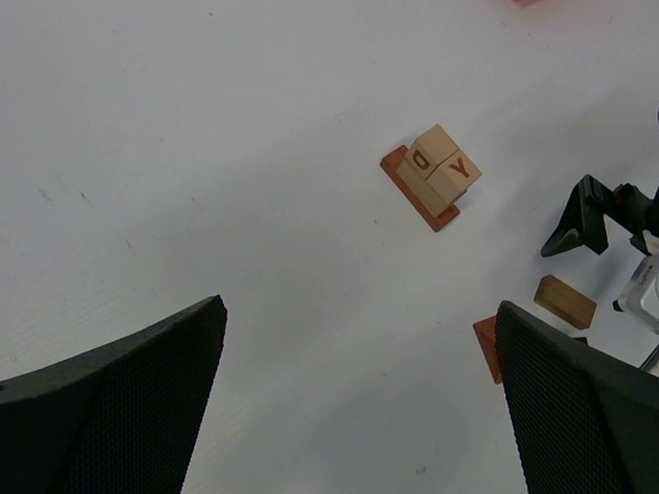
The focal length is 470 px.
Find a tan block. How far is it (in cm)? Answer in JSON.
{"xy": [458, 172], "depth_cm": 40.2}
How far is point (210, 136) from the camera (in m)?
0.430
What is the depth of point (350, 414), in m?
0.388
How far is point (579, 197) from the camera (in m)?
0.395
